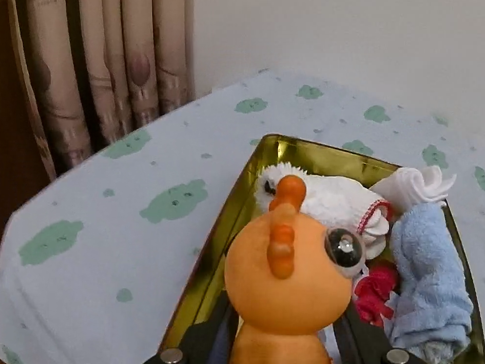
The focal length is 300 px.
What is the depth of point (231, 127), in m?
0.390
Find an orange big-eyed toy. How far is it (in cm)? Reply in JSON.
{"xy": [291, 270], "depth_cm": 8.4}
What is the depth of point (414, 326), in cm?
15.4
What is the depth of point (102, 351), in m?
0.162
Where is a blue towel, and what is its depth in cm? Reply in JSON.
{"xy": [432, 320], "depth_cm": 15.0}
